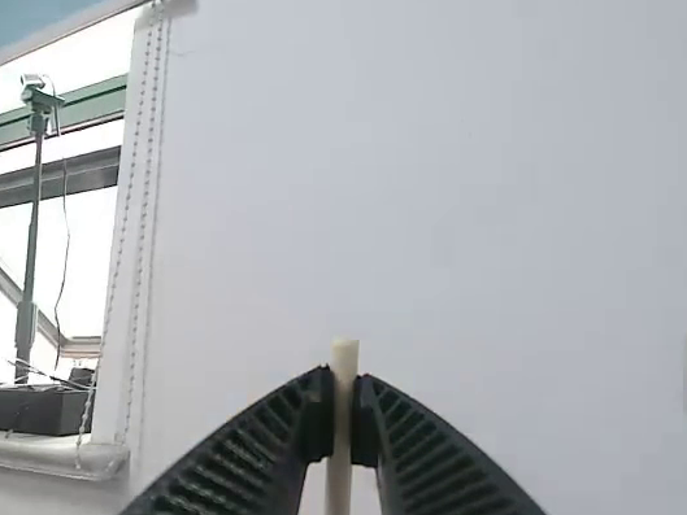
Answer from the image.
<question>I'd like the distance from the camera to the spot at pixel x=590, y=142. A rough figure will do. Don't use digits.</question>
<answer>sixteen inches</answer>
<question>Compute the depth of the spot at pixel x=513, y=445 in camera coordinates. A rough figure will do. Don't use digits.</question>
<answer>seventeen inches</answer>
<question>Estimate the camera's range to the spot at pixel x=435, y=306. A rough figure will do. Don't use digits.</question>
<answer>nineteen inches</answer>
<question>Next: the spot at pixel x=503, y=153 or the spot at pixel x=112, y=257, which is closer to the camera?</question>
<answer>the spot at pixel x=503, y=153</answer>
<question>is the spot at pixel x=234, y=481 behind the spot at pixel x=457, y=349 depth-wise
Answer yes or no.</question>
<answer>no</answer>
